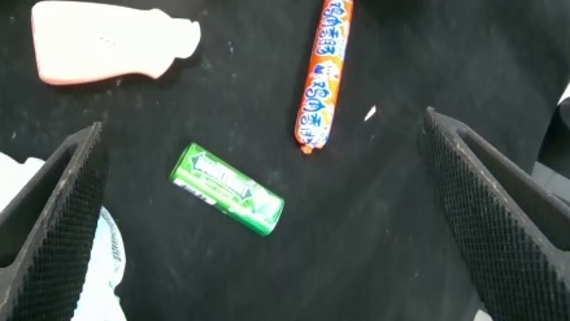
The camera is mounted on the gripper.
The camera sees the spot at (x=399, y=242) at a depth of fifteen inches.
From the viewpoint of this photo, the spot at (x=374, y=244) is fourteen inches away.
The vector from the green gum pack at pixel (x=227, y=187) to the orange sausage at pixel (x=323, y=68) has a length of five inches.
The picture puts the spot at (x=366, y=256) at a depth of fourteen inches.
